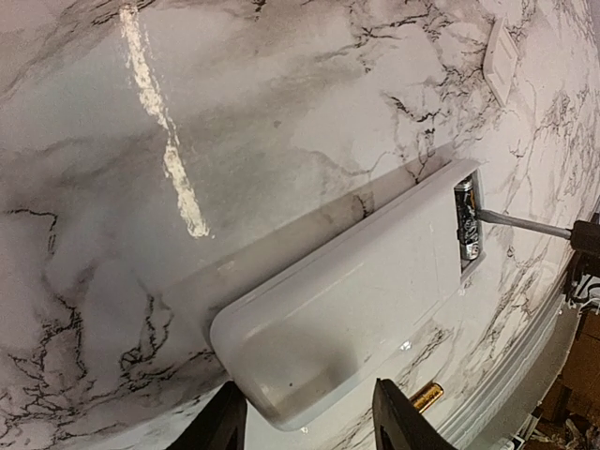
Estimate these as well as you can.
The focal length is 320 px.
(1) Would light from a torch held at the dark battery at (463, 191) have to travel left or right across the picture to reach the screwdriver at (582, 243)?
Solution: right
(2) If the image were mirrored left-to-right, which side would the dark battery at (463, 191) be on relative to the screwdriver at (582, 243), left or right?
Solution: right
